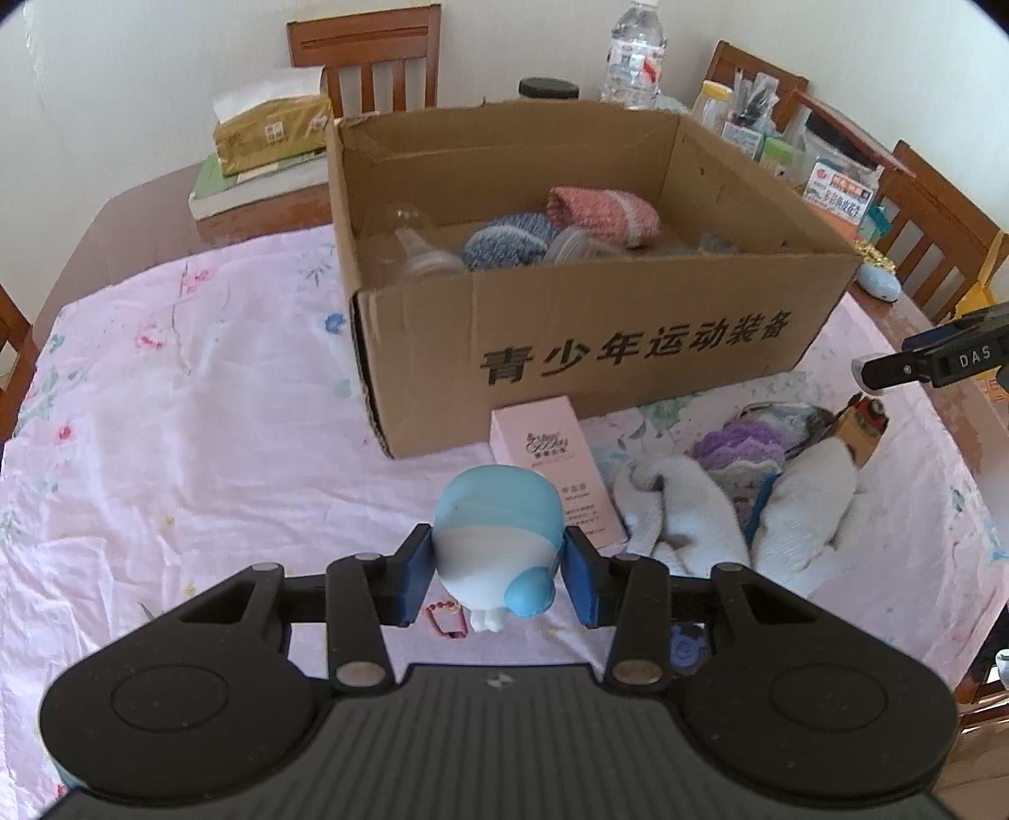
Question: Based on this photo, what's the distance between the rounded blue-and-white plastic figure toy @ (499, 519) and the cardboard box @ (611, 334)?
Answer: 110 millimeters

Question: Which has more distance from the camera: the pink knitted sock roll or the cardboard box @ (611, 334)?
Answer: The pink knitted sock roll

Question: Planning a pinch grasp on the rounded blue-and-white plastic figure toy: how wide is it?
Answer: 37 millimeters

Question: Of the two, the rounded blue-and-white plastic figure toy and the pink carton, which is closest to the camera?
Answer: The rounded blue-and-white plastic figure toy

